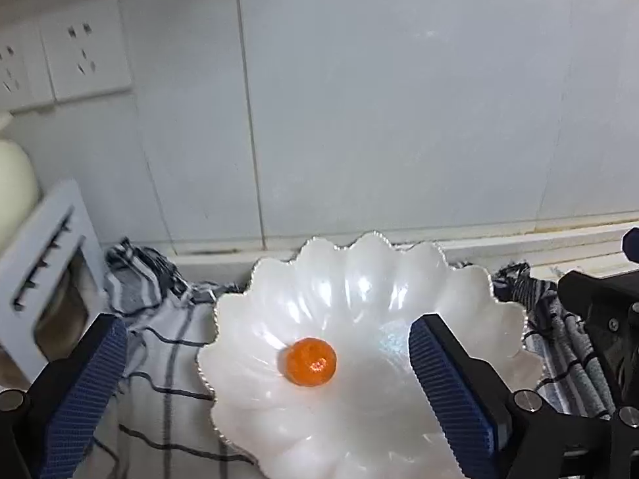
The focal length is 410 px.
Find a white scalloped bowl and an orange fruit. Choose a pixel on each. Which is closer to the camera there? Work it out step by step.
White scalloped bowl: pixel (362, 440), depth: about 28.4 cm
Orange fruit: pixel (310, 360), depth: about 32.5 cm
Compare the depths: 28.4 < 32.5
Closer: white scalloped bowl
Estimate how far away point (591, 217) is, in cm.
41.5
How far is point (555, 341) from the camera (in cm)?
31.6
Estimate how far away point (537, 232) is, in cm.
43.1
